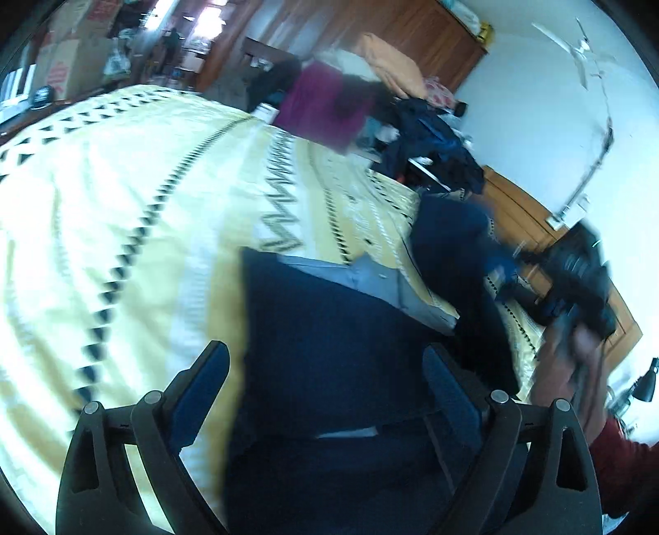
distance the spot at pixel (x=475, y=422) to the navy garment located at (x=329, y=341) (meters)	0.233
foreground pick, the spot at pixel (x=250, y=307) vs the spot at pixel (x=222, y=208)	spot at pixel (x=250, y=307)
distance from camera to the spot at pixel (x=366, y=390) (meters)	0.268
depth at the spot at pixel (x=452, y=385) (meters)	0.081
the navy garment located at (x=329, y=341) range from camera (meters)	0.291
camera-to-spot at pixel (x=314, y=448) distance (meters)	0.200
